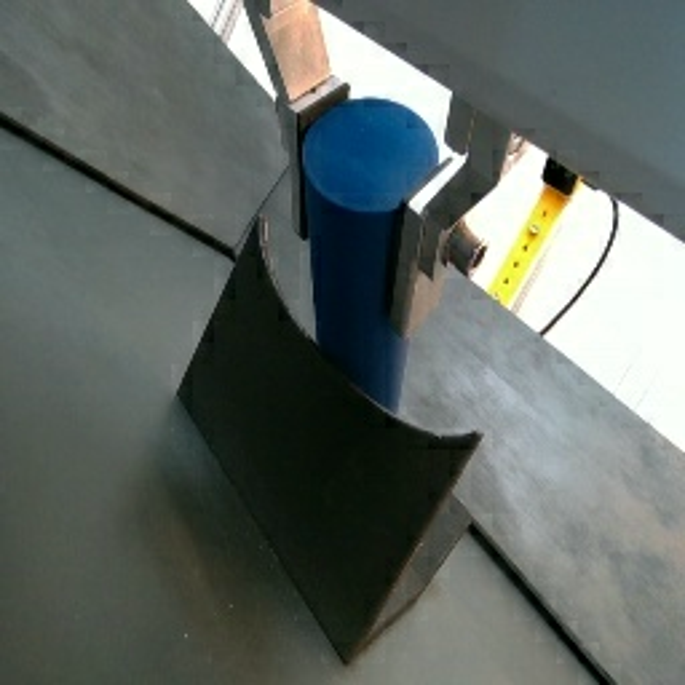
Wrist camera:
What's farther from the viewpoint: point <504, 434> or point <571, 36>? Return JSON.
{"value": "point <504, 434>"}
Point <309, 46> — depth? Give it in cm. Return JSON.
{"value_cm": 12.8}
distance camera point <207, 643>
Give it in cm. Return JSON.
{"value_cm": 11.5}
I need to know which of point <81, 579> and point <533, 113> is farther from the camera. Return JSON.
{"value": "point <81, 579>"}
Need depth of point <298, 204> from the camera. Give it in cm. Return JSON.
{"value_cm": 13.8}
